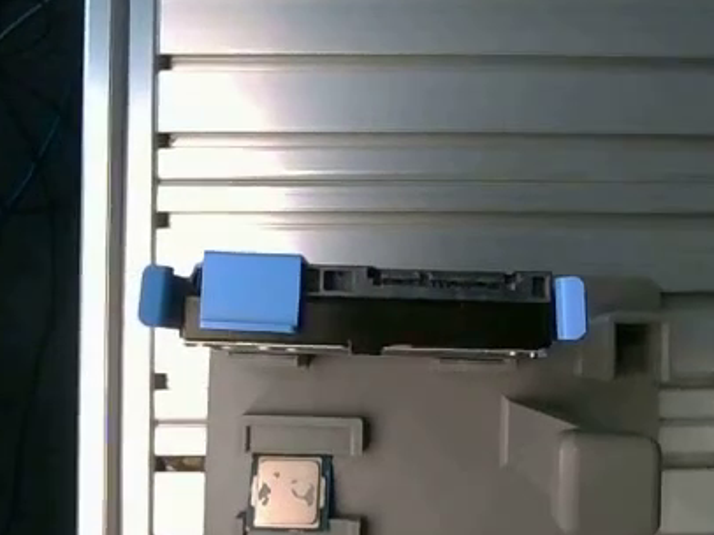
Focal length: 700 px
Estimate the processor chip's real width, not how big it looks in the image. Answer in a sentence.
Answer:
To grasp the processor chip, the gripper must open about 1.3 inches.
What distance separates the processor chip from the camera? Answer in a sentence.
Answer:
From the lens, the processor chip is about 12.7 inches away.
